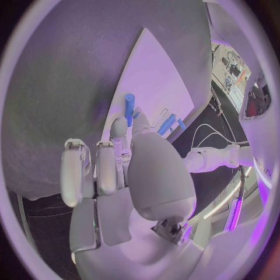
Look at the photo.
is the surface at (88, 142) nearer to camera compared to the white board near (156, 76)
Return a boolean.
False
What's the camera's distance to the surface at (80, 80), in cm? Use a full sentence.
From the lens, the surface at (80, 80) is about 6.3 centimeters away.
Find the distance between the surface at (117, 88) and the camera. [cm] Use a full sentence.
The surface at (117, 88) appears at a camera distance of 9.6 centimeters.
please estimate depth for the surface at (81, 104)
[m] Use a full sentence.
In camera coordinates, the surface at (81, 104) has a depth of 0.083 meters.
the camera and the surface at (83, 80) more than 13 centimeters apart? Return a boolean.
False
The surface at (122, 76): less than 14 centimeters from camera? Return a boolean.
True
